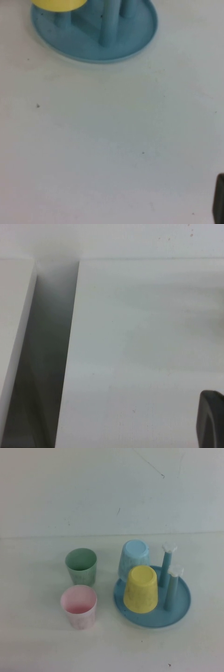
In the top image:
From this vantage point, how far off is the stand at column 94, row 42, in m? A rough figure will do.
roughly 0.40 meters

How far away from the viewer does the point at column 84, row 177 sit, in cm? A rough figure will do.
roughly 31 centimeters

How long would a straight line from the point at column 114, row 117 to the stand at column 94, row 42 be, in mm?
roughly 121 millimeters

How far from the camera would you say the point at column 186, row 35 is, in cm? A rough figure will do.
roughly 44 centimeters

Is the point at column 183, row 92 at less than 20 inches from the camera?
yes

